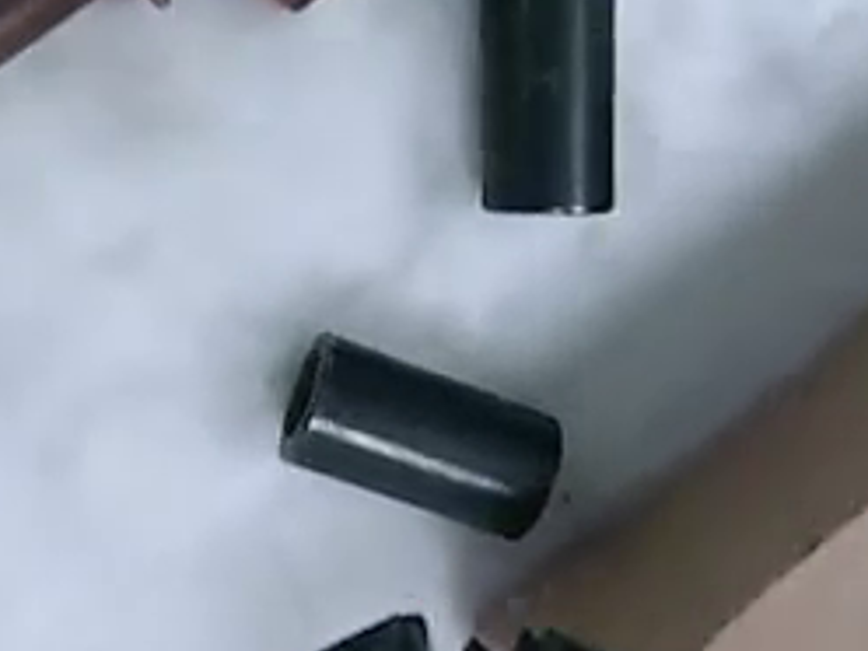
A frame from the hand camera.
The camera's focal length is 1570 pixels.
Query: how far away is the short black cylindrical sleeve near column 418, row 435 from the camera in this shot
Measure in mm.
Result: Looks like 201 mm.
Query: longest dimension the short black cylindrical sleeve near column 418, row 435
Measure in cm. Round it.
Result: Somewhere around 4 cm.
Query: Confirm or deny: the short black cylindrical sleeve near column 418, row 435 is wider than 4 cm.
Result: No.
